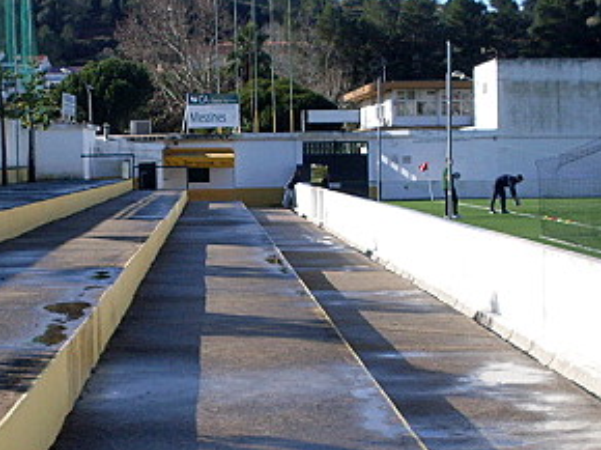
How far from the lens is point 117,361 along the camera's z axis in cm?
1381

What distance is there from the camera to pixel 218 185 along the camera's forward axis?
251 feet

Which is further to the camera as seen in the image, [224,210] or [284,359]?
[224,210]

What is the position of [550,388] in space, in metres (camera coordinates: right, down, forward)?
(2.47, 1.62, 14.07)

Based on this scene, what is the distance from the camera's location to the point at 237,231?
39.2 m

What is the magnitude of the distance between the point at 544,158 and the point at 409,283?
1993 inches

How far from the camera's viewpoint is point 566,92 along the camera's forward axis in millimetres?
77541

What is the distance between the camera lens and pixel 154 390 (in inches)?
474

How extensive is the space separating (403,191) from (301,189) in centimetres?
1206

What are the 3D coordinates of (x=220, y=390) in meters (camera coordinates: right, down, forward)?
(-0.68, 1.42, 11.95)

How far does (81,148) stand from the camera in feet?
250

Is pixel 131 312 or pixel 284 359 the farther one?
pixel 131 312

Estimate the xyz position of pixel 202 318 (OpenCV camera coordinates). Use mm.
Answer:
(-1221, 1158, 17372)

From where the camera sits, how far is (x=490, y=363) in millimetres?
15850

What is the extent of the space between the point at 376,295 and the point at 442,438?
482 inches

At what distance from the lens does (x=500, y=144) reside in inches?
2978

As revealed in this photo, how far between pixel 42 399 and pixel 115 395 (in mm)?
2646

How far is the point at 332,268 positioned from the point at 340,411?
19232 mm

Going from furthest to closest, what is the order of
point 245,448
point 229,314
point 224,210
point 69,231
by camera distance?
point 224,210, point 69,231, point 229,314, point 245,448

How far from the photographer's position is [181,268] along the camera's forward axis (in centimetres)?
2552

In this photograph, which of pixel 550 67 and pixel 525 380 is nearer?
pixel 525 380

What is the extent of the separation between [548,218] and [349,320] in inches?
904

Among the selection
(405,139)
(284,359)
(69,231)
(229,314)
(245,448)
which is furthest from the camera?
(405,139)
